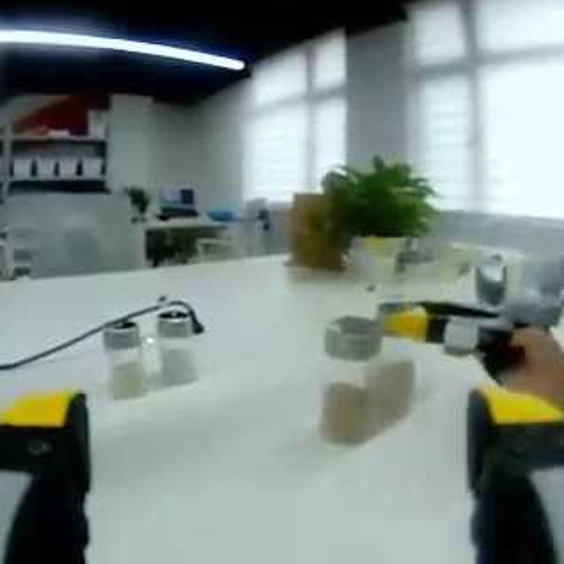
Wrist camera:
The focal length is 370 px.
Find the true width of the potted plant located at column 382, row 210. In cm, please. Width-wise, the potted plant located at column 382, row 210 comes in at 32.3 centimetres.
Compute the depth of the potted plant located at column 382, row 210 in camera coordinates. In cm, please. From where the picture was taken, the potted plant located at column 382, row 210 is about 105.1 centimetres away.
